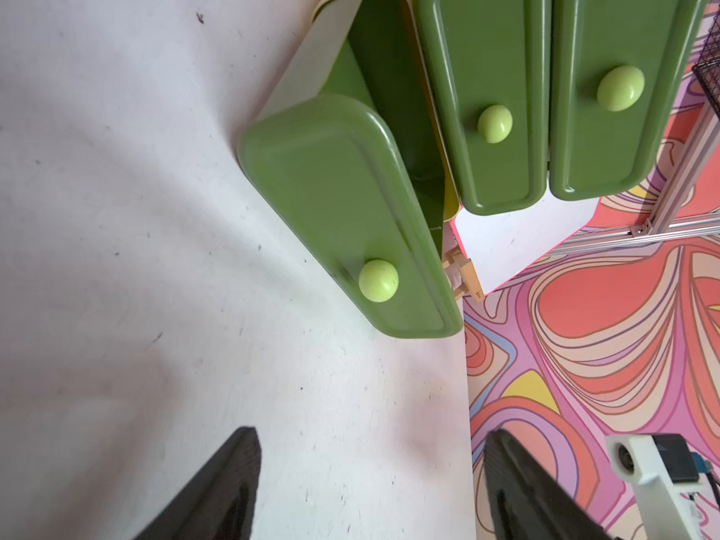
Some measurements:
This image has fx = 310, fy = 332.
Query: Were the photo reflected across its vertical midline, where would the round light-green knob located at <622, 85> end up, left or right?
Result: left
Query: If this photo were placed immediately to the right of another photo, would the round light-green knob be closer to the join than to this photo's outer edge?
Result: no
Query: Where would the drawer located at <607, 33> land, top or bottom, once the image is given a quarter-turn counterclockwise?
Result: top
